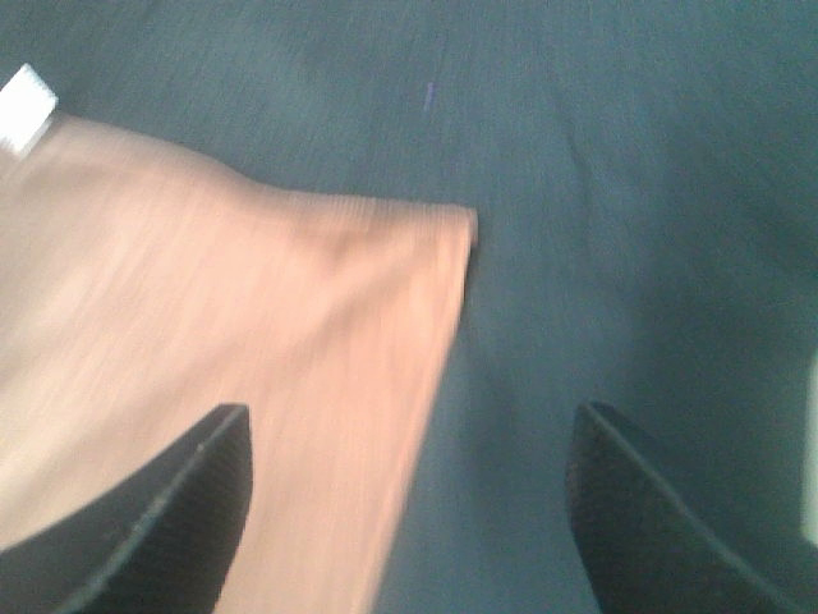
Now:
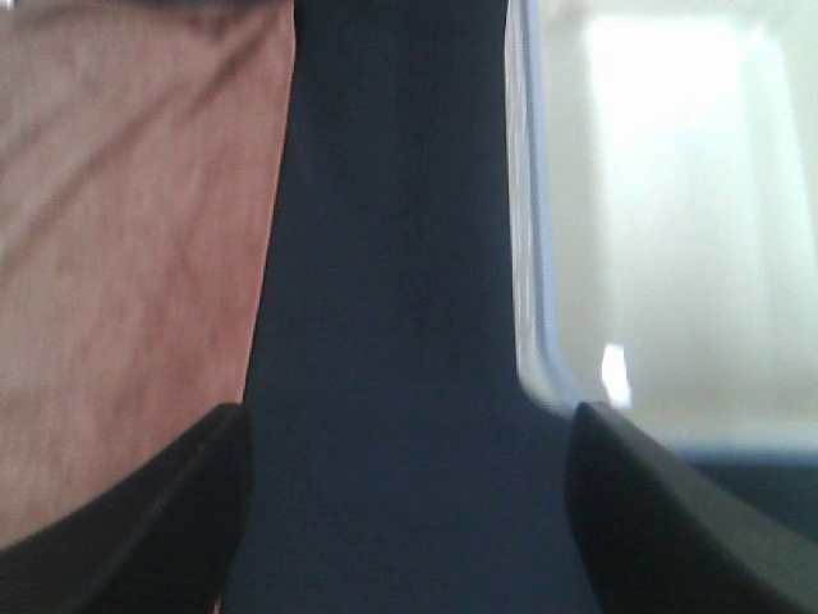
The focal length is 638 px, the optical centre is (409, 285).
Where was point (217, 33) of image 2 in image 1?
[336, 259]
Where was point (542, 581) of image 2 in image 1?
out of view
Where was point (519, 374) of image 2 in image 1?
out of view
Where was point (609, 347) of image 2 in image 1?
out of view
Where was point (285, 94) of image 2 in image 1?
[422, 381]
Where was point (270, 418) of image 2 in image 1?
out of view
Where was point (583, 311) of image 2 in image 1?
out of view
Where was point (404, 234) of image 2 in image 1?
out of view
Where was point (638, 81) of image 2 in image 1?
out of view
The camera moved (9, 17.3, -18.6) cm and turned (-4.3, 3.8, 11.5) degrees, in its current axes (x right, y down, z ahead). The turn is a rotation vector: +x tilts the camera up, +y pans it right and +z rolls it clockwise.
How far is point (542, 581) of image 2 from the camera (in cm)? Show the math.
In image 1: out of view, so can't triangulate
Estimated depth ≈ 42.9 cm
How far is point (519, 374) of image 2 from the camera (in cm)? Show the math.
In image 1: out of view, so can't triangulate
Estimated depth ≈ 45.0 cm
